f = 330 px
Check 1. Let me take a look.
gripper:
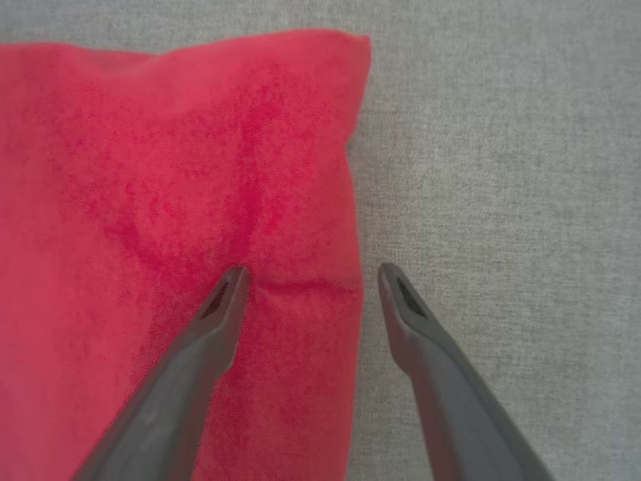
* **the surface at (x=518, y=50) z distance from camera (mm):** 126
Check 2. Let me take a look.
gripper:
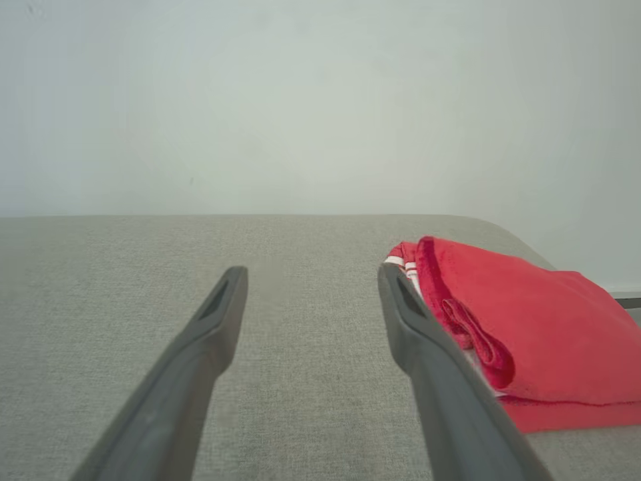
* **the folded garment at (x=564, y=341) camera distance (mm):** 213
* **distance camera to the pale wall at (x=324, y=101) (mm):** 532
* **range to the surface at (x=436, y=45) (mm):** 504
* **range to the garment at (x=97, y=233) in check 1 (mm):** 118
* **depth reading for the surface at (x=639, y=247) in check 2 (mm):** 677
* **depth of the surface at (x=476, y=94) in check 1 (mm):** 125
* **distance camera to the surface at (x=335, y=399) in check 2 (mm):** 205
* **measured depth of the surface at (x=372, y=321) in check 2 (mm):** 266
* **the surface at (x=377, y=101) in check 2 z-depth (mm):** 535
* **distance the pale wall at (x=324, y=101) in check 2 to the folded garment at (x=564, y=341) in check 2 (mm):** 458
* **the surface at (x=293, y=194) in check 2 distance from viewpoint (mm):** 595
